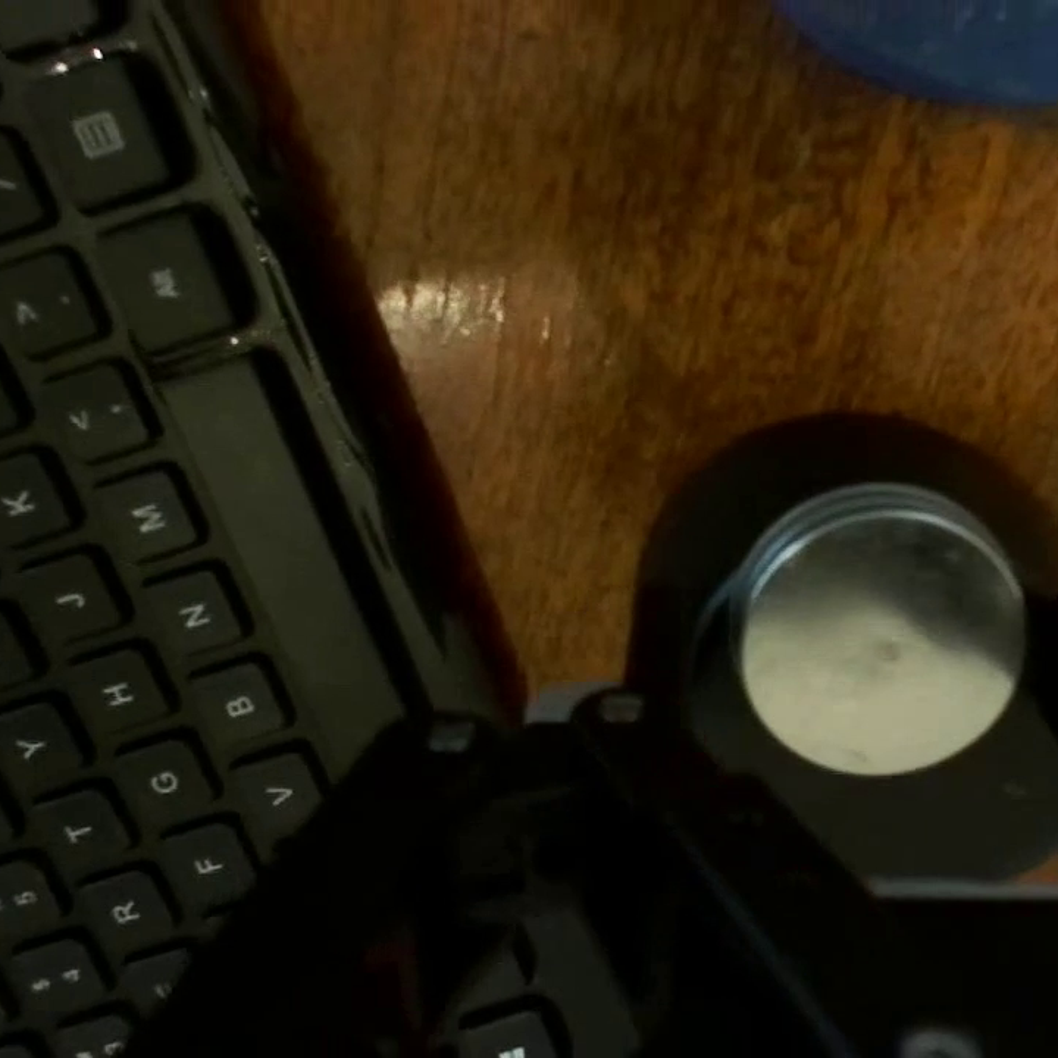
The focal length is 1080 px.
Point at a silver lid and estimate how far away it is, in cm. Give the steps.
Position in the image: (875, 585)
Edges: (733, 630), (1024, 630)
Span in pixels = 1024 - 733 = 291 px
Real span ≈ 4.3 cm
Depth = focal length × real span / span in pixels = 1080 × 4.3 / 291 = 16.0 cm
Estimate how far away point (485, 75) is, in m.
0.18
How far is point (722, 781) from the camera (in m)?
0.10
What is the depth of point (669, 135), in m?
0.18
